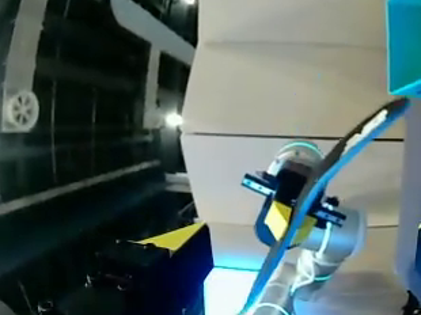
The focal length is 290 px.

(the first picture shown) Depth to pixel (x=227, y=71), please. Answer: 1.89 meters
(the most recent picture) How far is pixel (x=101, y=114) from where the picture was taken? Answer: 4.96 meters
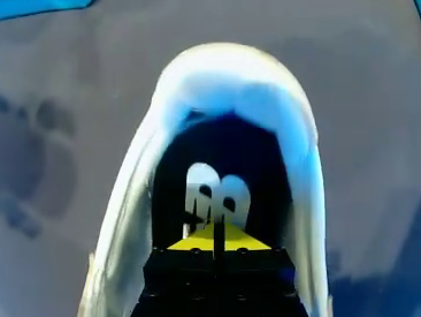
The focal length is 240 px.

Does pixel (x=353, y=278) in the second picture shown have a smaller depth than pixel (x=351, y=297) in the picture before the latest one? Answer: Yes
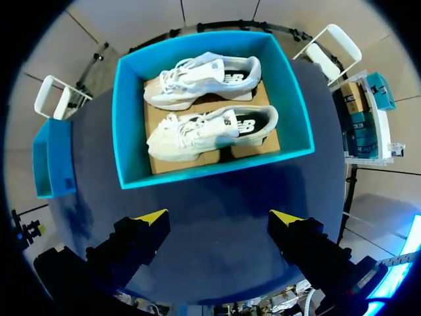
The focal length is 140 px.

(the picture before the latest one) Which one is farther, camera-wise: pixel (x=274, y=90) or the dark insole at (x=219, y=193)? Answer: The dark insole at (x=219, y=193)
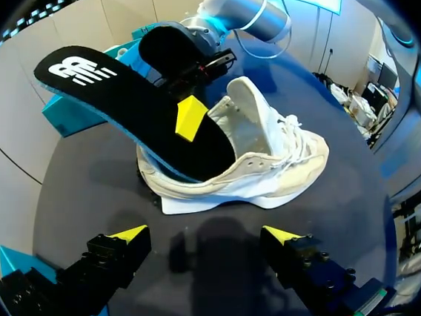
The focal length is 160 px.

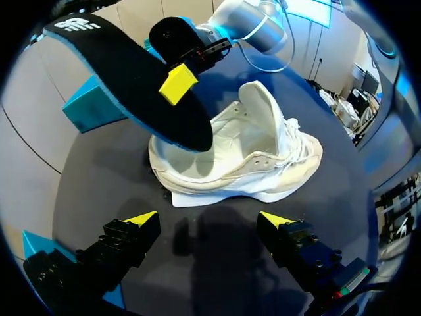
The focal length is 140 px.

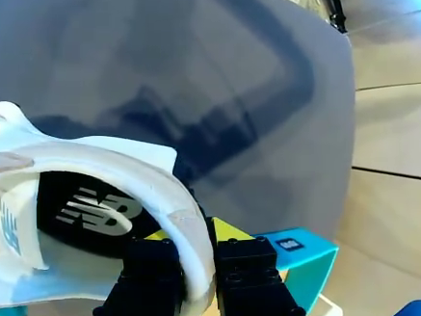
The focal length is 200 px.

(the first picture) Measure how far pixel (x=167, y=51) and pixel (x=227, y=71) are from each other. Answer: 4.56 meters
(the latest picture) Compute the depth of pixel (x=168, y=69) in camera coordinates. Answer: 0.34 meters
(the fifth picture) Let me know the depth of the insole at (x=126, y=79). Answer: 0.07 meters
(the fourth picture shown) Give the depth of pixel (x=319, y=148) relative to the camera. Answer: 0.19 meters
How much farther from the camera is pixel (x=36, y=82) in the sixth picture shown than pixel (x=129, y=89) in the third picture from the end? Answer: 0.15 meters
